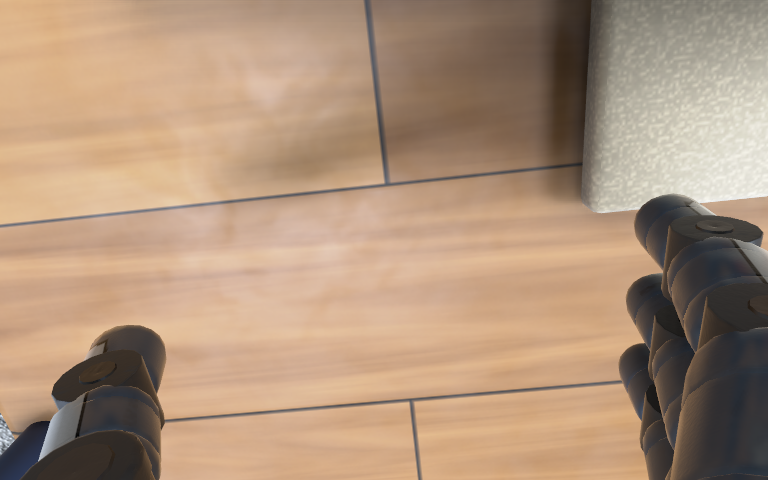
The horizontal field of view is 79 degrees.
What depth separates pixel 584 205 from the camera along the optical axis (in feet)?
0.733

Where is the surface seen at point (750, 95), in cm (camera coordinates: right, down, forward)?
(14.8, -5.8, 18.7)

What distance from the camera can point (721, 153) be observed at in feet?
0.642

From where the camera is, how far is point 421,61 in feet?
0.652

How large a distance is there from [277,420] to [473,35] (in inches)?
9.17

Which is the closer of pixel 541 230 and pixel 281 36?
pixel 281 36

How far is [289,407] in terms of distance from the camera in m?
0.271

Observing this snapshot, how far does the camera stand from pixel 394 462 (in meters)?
0.288

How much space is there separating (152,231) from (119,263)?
2.7 cm

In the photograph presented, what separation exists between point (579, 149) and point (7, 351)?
1.048ft

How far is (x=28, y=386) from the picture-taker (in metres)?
0.266

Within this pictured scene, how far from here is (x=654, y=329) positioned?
109 mm

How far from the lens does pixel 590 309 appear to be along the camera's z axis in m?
0.246

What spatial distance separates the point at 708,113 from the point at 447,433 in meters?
0.213

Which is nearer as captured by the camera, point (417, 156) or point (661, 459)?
point (661, 459)

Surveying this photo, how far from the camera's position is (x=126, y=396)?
0.104m

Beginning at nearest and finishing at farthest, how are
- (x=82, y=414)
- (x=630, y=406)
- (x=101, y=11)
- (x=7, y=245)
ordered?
1. (x=82, y=414)
2. (x=101, y=11)
3. (x=7, y=245)
4. (x=630, y=406)

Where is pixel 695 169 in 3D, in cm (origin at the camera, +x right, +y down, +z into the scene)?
(13.4, -3.0, 19.8)

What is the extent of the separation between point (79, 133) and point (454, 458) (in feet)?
0.887

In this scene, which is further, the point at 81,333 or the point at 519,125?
the point at 81,333

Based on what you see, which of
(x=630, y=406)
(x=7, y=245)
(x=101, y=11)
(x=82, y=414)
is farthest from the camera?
(x=630, y=406)

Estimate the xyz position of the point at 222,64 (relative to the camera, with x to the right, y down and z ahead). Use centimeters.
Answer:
(-7.0, -7.6, 19.9)

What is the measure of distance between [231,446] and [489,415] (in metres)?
0.158
